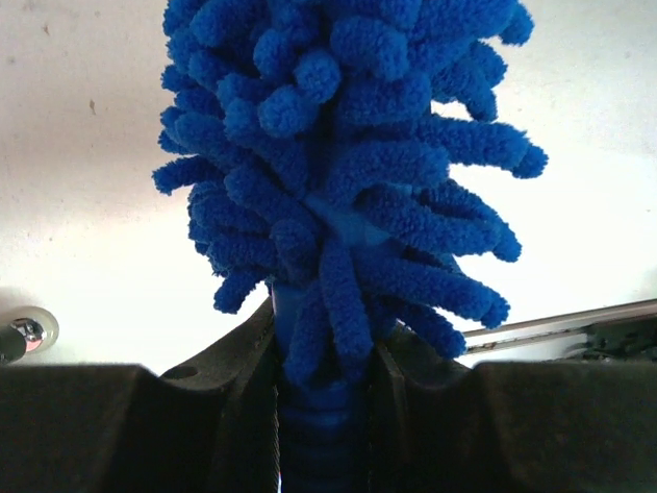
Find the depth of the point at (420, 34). Roughly 0.077 m.
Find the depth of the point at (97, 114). Roughly 0.321 m.
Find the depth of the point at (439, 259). Roughly 0.096 m.
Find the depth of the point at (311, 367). Roughly 0.093 m.
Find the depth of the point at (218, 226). Roughly 0.102 m.
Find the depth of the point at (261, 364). Roughly 0.082 m.
